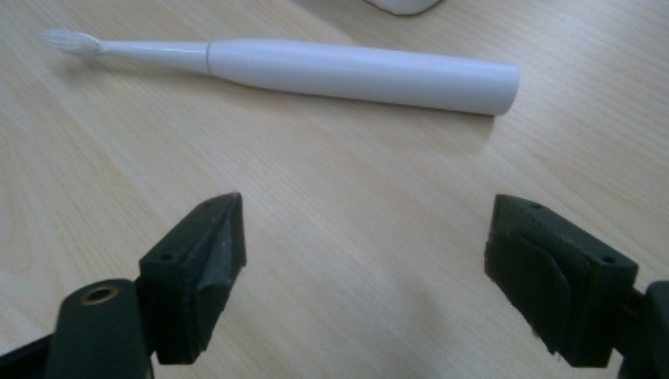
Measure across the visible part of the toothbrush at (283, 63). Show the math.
Physical size ~ 24.3 cm
Opposite edges: (42, 37), (516, 90)
Size in pixels = sqrt((516 - 42)**2 + (90 - 37)**2) = 477 px
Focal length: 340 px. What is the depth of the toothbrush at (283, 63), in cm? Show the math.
Depth = focal length * physical size / size in pixels = 340 * 24.3 / 477 = 17.3 cm
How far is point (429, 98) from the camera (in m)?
0.169
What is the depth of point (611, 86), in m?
0.199
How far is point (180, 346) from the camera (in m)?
0.066
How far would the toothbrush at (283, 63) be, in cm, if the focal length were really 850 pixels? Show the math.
Depth = focal length * physical size / size in pixels = 850 * 24.3 / 477 = 43.3 cm
